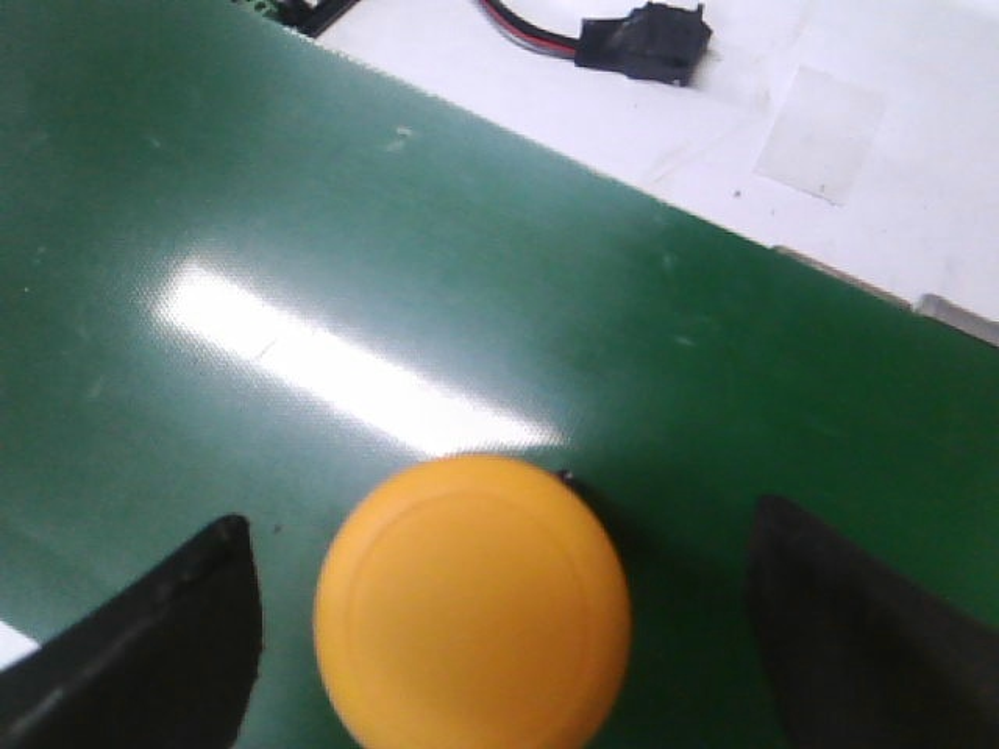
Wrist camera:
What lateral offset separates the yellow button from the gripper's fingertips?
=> 0.6 cm left, approximately.
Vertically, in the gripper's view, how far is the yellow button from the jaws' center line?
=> About 0.2 cm down.
